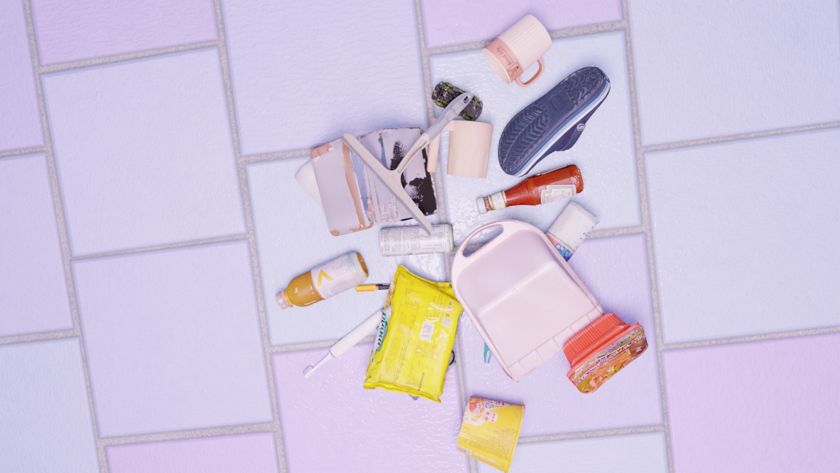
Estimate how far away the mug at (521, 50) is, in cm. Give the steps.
Opposite edges: (495, 73), (548, 31)
True span ≈ 12.8 cm
Span in pixels = sqrt((548 - 495)^2 + (73 - 31)^2) = 68 px
Focal length ≈ 600 px
Depth = focal length * true span / span in pixels = 600 * 12.8 / 68 = 112.9 cm
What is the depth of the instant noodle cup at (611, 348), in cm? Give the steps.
Opposite edges: (568, 378), (638, 323)
True span ≈ 17.0 cm
Span in pixels = sqrt((638 - 568)^2 + (378 - 323)^2) = 89 px
Depth = focal length * true span / span in pixels = 600 * 17.0 / 89 = 114.6 cm
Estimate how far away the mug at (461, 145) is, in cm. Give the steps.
Opposite edges: (428, 149), (490, 148)
True span ≈ 12.0 cm
Span in pixels = sqrt((490 - 428)^2 + (149 - 148)^2) = 62 px
Depth = focal length * true span / span in pixels = 600 * 12.0 / 62 = 116.1 cm
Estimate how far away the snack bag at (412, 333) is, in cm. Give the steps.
Opposite edges: (432, 280), (400, 392)
True span ≈ 22.5 cm
Span in pixels = sqrt((432 - 400)^2 + (392 - 280)^2) = 116 px
Depth = focal length * true span / span in pixels = 600 * 22.5 / 116 = 116.4 cm
